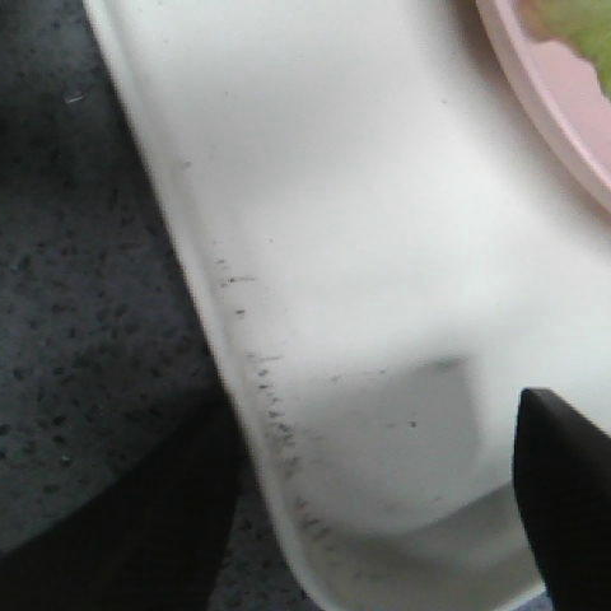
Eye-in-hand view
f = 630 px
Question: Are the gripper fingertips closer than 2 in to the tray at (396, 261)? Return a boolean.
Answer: true

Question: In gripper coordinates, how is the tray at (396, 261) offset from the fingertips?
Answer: 0.2 in right, 1.0 in up and 1.0 in forward

